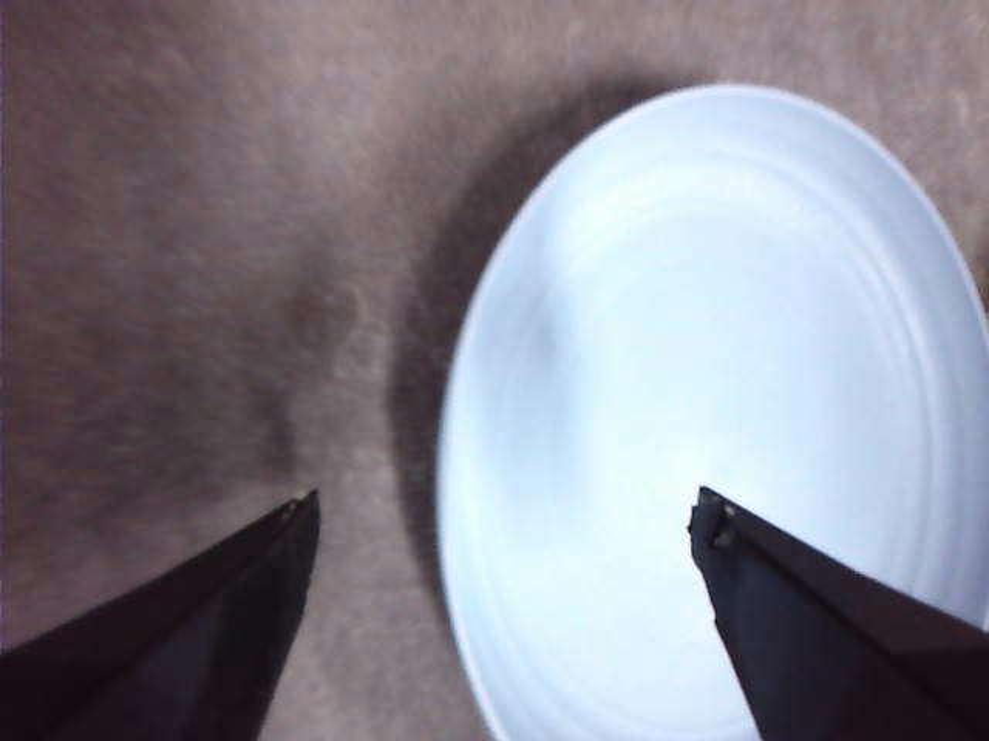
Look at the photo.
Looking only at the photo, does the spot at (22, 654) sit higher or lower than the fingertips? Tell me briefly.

In the photo, the spot at (22, 654) appears lower than the fingertips.

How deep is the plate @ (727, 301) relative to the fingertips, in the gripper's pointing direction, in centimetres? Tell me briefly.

Around 9.1 centimeters forward.

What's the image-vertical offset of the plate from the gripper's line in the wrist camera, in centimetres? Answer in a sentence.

Moving 1.7 centimeters up aligns it.

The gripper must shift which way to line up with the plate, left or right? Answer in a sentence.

Pretty sure it's right.

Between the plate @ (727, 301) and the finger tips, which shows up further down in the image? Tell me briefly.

The finger tips are further down in the image.

